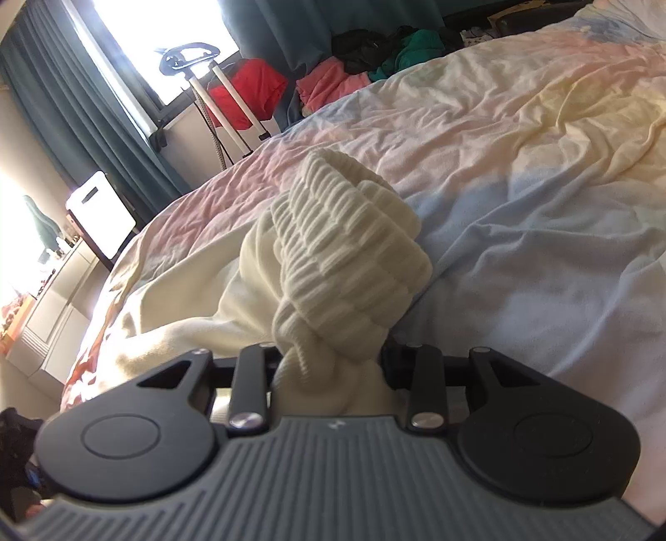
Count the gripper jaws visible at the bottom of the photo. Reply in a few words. Two jaws
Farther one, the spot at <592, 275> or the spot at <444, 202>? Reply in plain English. The more distant is the spot at <444, 202>.
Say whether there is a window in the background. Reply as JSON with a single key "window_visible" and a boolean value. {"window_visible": true}
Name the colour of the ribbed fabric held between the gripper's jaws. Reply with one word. Cream
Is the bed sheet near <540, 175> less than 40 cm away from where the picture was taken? yes
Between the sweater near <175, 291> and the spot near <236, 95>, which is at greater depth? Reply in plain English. The spot near <236, 95> is the more distant one.
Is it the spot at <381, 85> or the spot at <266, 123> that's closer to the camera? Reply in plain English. It's the spot at <381, 85>.
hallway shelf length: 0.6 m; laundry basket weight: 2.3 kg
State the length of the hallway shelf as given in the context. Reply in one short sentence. The hallway shelf is 0.6 m long.
